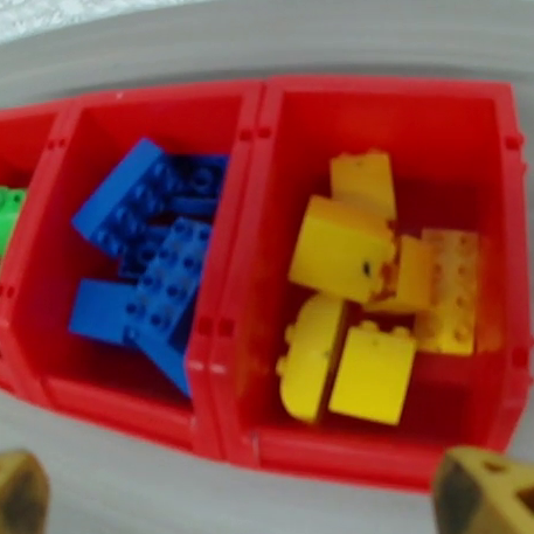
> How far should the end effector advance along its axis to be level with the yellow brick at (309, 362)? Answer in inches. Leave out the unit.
4.2
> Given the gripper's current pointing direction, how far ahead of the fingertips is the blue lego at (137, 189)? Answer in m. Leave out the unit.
0.186
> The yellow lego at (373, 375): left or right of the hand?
right
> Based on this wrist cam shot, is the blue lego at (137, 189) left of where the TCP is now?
yes
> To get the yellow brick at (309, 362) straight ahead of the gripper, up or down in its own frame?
down
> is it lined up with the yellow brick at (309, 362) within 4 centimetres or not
no
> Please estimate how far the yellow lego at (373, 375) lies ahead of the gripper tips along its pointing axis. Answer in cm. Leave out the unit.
9.6
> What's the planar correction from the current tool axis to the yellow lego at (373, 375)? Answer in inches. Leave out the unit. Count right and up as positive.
(2.1, -2.4)
